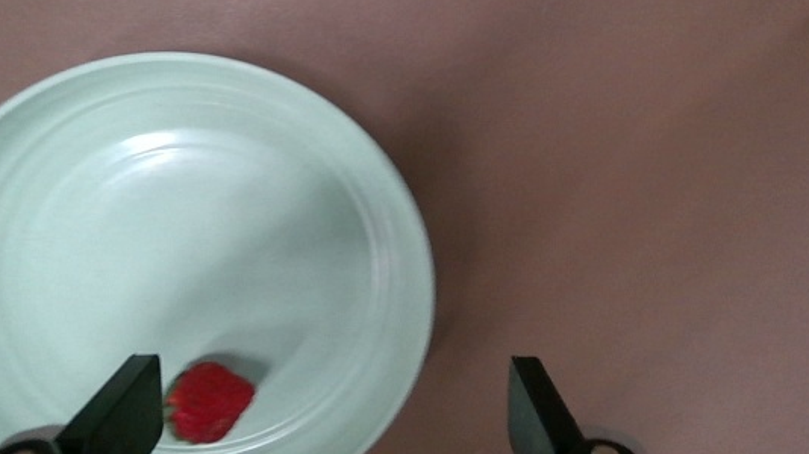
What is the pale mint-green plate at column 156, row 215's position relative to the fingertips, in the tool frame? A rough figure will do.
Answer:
Approximately 79 millimetres left, 27 millimetres up and 78 millimetres forward.
